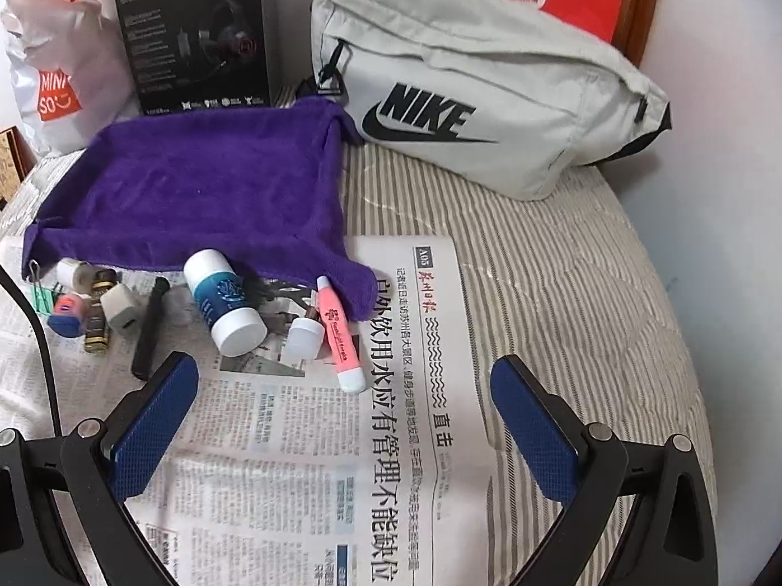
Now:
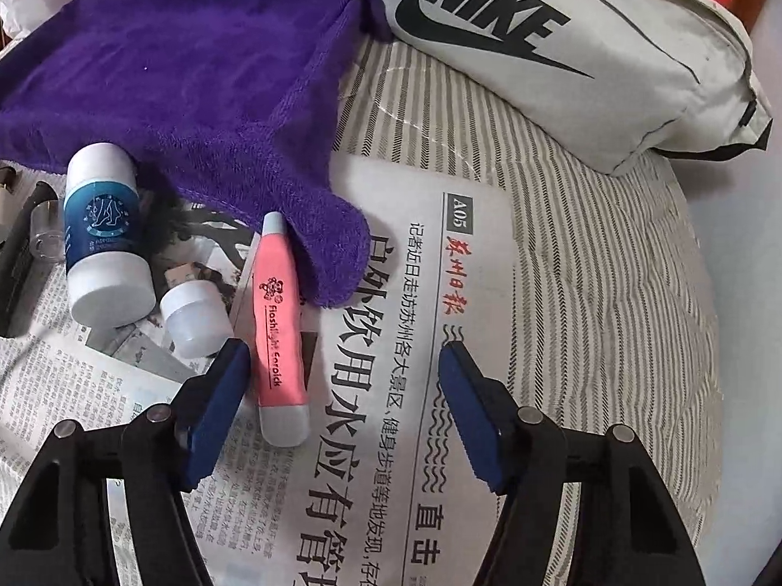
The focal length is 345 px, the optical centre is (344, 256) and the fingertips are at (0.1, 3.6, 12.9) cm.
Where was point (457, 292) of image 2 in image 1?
[430, 300]
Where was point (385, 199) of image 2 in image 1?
[380, 258]
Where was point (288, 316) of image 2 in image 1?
[343, 326]
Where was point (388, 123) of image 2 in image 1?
[372, 209]
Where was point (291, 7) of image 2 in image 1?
[289, 131]
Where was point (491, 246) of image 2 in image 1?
[446, 271]
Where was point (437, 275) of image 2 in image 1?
[417, 293]
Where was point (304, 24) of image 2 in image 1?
[302, 144]
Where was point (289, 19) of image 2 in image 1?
[290, 140]
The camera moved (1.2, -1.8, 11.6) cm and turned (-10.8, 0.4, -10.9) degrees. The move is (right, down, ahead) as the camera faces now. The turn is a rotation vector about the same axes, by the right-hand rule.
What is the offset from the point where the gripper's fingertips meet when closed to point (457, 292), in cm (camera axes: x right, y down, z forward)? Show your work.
Same point in image 1: (430, 300)
Lens distortion: small
Corrected for the turn = (430, 300) rotated by (10.8, -0.4, 10.9) degrees = (423, 250)
Parallax in y = 250 - 292 = -42 px
Pixels from centre = 250 - 256 = -6 px
Depth = (focal length × move down - pixels from centre × move ahead) / parallax = (345 × (-1.8) - (-6) × 11.6) / (-42) = (-621 - (-69.6)) / (-42) = -551.4 / (-42) = 13.1 cm
Right of the camera ≈ 4.5 cm
Down from the camera ≈ 1.4 cm
From the fingertips = (right, down, depth) - fingertips = (4.5, 1.4, 13.1) - (0.1, 3.6, 12.9) = (4.4, -2.2, 0.2) cm
Between the fingers? no
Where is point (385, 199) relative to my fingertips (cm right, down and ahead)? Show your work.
Same point in image 1: (380, 258)
Lens distortion: small
Corrected for the turn = (380, 258) rotated by (10.8, -0.4, 10.9) degrees = (383, 199)
Parallax in x = 383 - 385 = -2 px, too small to triangulate
Estimated depth ≈ 15.6 cm
Right of the camera = (x - centre x) × depth / focal length = (385 - 344) × 15.6 / 345 = 1.9 cm
Down from the camera = (y - centre y) × depth / focal length = (199 - 256) × 15.6 / 345 = -2.6 cm
From the fingertips = (right, down, depth) - fingertips = (1.9, -2.6, 15.6) - (0.1, 3.6, 12.9) = (1.8, -6.2, 2.7) cm
Between the fingers? no
